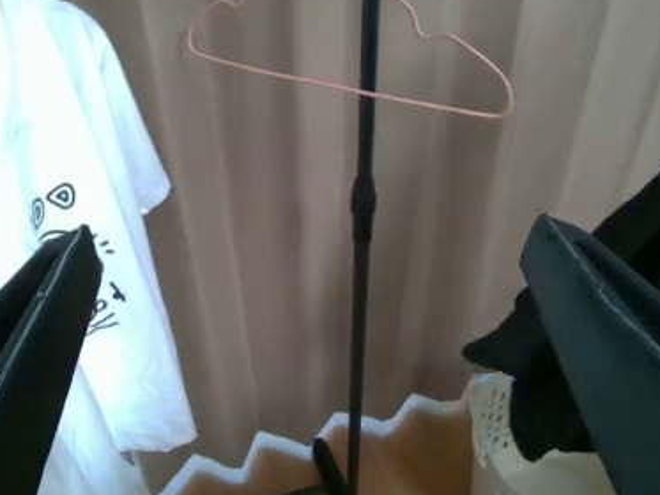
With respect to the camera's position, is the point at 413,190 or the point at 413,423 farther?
the point at 413,423

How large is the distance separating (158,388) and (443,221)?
0.62 meters

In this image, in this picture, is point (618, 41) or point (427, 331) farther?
point (427, 331)

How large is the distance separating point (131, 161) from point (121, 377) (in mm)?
340

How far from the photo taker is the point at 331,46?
2.929 feet

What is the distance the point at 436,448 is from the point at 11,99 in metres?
1.24

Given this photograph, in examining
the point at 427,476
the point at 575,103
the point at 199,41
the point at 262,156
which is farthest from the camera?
the point at 427,476

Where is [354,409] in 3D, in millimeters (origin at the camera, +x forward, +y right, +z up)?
(1036, 41, -289)

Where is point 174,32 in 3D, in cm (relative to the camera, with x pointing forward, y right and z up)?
(75.5, -20.6, 28.3)

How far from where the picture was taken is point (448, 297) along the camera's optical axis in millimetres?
1283

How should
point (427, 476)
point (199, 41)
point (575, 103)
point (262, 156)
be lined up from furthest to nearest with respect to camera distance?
point (427, 476) > point (575, 103) > point (262, 156) > point (199, 41)

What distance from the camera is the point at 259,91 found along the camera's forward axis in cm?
87.1

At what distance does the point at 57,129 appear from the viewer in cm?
63.9

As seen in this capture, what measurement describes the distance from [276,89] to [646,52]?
2.352 feet

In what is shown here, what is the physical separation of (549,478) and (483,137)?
812 mm

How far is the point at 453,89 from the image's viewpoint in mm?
1001

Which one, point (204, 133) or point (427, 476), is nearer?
point (204, 133)

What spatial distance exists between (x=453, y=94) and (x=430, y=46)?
3.95 inches

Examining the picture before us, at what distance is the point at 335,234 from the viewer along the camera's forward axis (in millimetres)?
1081

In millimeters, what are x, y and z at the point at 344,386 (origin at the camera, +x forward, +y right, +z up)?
(1357, 29, -324)

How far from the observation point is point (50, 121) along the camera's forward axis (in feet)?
2.06

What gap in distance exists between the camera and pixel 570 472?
4.455 ft

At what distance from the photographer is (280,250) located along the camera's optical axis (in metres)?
1.06
